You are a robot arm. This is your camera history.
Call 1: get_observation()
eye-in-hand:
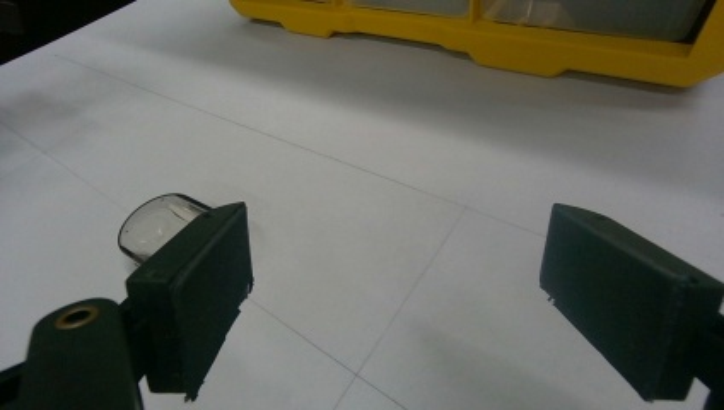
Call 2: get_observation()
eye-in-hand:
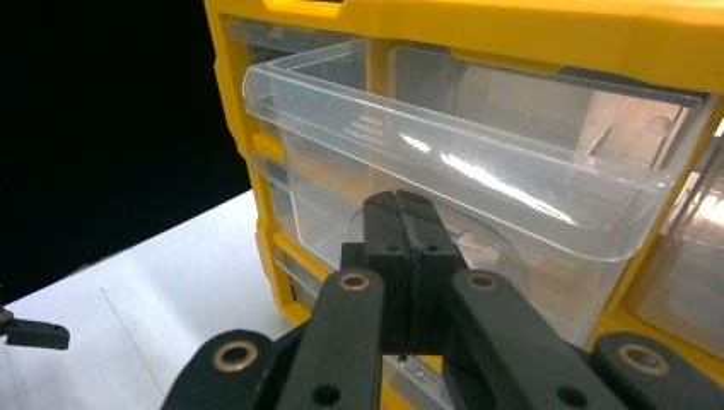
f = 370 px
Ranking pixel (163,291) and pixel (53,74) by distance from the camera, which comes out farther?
pixel (53,74)

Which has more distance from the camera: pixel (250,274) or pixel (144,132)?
pixel (144,132)

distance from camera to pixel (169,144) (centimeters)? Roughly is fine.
around 114cm

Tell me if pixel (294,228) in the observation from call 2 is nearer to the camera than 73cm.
yes

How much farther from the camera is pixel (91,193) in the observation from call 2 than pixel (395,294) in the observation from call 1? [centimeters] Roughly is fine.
91cm

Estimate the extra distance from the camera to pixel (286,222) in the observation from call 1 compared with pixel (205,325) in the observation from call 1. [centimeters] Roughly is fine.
around 12cm

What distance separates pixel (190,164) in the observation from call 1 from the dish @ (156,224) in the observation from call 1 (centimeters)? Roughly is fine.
around 7cm

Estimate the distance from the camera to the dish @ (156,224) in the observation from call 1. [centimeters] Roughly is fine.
around 19cm

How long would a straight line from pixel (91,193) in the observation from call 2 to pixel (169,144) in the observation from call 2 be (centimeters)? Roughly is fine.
around 26cm

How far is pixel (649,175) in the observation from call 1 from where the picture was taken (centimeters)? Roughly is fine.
around 18cm

